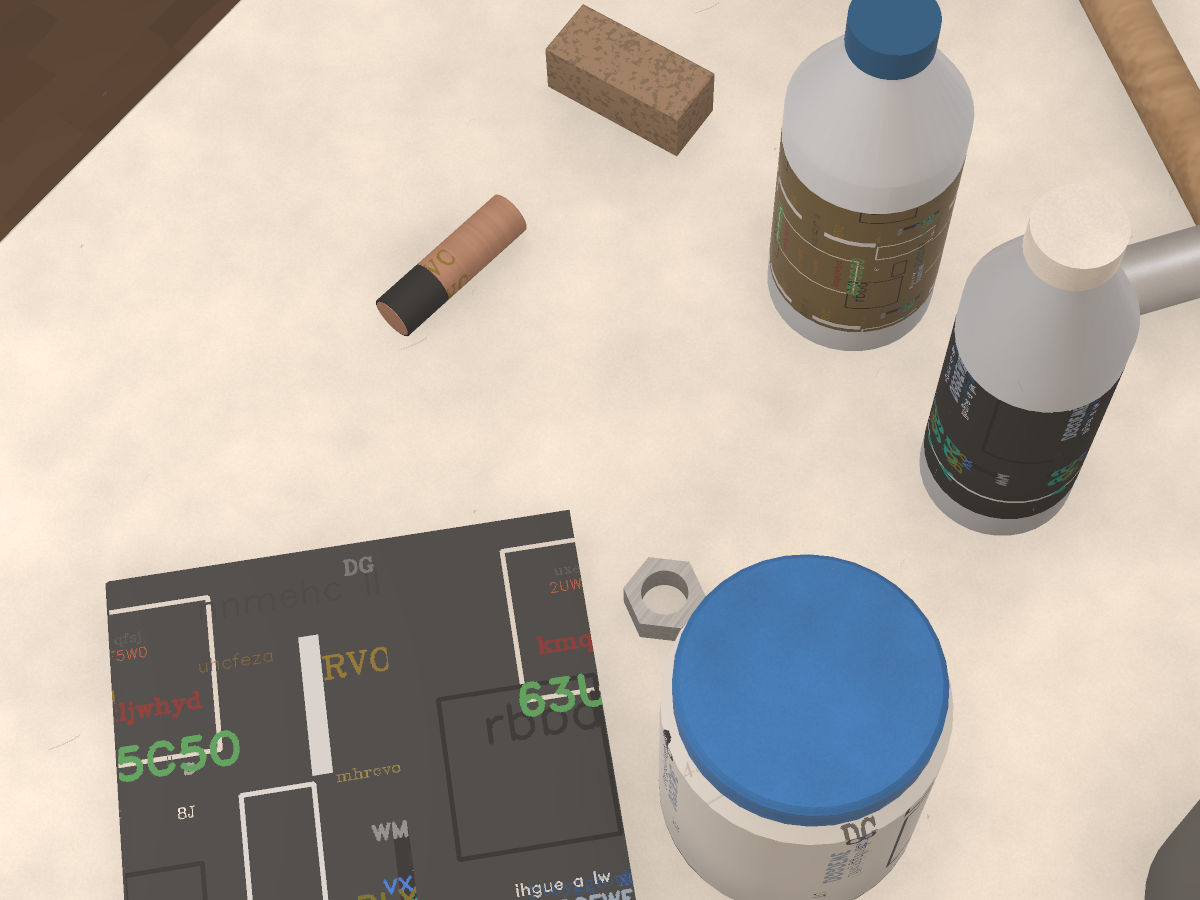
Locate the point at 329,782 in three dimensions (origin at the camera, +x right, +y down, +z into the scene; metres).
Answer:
(-0.092, 0.113, 0.704)

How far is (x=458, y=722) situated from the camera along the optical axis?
2.339 ft

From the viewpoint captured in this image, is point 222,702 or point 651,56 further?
point 651,56

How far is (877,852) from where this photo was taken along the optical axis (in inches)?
25.31

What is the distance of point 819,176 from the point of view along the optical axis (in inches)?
27.42

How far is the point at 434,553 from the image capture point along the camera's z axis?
74.1 cm

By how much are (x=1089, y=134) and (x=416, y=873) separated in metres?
0.40

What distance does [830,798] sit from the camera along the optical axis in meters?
0.60

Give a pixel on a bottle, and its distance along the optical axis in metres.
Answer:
[868,177], 0.687 metres

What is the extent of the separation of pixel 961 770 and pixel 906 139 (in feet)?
0.71

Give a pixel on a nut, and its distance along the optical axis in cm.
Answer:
(657,577), 74.1 cm

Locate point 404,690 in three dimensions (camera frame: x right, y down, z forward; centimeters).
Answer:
(-6.8, 8.4, 71.8)

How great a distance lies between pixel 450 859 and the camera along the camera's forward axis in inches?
27.24

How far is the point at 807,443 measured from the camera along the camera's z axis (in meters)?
0.77

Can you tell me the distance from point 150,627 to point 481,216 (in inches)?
7.97

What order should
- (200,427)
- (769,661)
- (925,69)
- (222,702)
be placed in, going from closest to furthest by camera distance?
1. (769,661)
2. (925,69)
3. (222,702)
4. (200,427)

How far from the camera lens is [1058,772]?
715mm

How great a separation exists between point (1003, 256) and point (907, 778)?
16.8cm

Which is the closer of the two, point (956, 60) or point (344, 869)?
point (344, 869)
